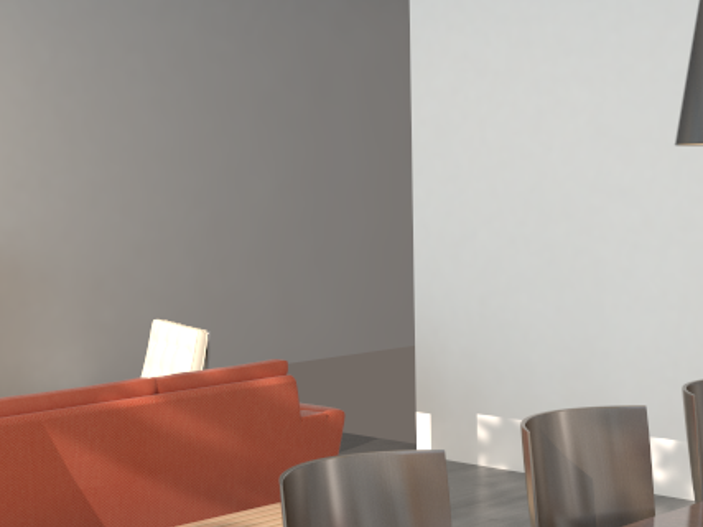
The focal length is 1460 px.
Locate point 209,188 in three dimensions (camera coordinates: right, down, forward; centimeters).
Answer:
(-112, -59, 1151)

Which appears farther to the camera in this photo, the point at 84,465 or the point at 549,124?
the point at 549,124

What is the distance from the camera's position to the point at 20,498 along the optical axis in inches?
186

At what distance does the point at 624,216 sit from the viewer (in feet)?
23.2

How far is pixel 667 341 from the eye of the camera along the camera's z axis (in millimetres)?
6945

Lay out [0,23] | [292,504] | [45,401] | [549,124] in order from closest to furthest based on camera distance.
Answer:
1. [292,504]
2. [45,401]
3. [549,124]
4. [0,23]

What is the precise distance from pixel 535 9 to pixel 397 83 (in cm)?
569

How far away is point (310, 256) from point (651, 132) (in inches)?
224

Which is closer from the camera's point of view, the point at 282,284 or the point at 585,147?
the point at 585,147

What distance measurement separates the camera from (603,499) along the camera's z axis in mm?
3639

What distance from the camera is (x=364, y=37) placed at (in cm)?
1272

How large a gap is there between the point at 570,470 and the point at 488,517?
3.07 metres

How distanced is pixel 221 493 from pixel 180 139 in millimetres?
6228

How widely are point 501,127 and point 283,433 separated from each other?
8.67ft

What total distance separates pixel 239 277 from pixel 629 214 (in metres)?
5.22

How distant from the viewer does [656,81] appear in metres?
6.91

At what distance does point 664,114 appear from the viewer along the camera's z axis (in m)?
6.89

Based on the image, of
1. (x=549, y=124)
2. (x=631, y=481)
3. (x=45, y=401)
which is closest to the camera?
(x=631, y=481)

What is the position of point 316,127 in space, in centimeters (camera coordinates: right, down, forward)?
(-29, -115, 1233)

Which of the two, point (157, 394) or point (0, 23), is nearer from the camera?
point (157, 394)

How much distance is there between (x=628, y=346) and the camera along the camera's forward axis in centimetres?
710

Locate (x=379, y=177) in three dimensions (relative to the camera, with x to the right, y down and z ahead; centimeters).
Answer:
(24, -76, 1290)

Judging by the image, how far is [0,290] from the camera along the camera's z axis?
10.2m
